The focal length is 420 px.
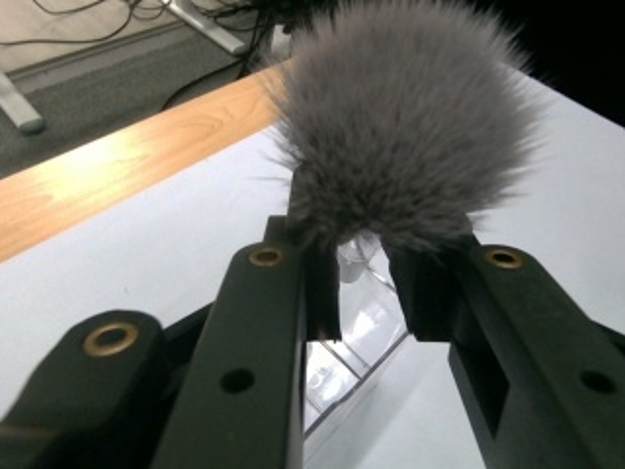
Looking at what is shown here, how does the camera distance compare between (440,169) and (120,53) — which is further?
(120,53)

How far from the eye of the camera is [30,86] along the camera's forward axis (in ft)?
4.57

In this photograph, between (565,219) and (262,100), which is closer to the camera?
(565,219)

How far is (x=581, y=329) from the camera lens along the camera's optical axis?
6.0 cm

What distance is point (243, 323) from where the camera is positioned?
65 mm

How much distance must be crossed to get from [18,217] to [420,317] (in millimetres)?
349

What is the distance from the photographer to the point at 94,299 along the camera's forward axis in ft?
0.92

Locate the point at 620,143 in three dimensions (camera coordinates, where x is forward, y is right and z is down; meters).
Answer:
(0.451, 0.345, -0.102)

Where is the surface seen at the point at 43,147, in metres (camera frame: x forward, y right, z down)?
(1.238, -0.762, -0.247)

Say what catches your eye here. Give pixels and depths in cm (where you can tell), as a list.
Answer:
- fluffy grey fur pom-pom (403, 127): 8.2 cm
- clear plastic divided organiser box (360, 329)

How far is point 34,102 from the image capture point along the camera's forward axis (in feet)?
4.41

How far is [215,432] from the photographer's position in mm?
48

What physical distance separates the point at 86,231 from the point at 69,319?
0.07 metres

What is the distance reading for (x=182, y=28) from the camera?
174.0 centimetres

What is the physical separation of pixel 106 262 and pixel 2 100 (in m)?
1.33

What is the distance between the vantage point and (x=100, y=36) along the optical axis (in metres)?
1.61

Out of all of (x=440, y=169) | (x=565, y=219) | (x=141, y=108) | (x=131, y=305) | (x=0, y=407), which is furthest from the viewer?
(x=141, y=108)
